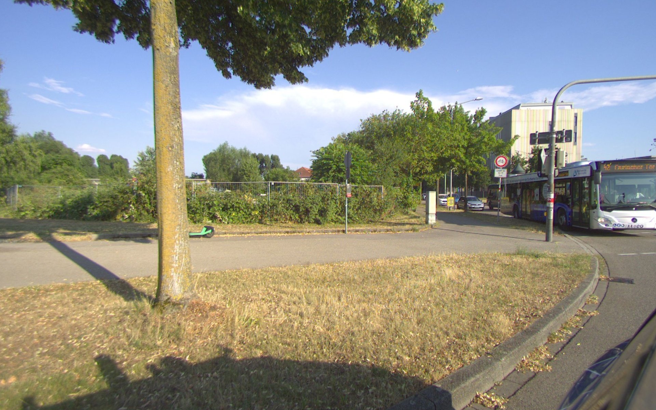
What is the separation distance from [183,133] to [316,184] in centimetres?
1600

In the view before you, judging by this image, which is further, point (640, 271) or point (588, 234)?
point (588, 234)

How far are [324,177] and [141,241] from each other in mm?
11941

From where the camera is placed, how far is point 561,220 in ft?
54.3

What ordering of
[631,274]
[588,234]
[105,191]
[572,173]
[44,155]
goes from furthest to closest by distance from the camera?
1. [44,155]
2. [105,191]
3. [572,173]
4. [588,234]
5. [631,274]

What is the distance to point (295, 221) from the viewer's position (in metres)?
15.9

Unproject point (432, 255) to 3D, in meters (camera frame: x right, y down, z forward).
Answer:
(2.43, 1.13, 7.92)

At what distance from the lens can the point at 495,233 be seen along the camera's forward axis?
13.1m

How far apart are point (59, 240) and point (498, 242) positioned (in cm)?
1220

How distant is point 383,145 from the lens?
69.4 feet

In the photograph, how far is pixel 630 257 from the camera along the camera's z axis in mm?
8697

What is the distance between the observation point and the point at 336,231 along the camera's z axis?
1182 cm

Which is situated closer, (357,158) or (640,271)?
(640,271)

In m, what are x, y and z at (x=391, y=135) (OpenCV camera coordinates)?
(4.74, -5.01, 25.21)

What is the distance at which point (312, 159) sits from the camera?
1988 centimetres

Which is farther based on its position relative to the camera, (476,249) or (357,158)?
(357,158)

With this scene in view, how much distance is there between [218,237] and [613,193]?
17.2 m

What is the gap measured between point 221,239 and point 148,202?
867cm

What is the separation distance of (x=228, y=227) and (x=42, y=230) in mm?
5451

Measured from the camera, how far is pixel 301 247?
8525 mm

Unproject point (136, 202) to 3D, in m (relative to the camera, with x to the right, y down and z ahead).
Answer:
(-9.38, -0.12, 16.52)

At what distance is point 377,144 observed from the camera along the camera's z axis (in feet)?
74.7

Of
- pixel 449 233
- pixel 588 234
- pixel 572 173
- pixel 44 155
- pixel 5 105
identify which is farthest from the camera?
pixel 44 155
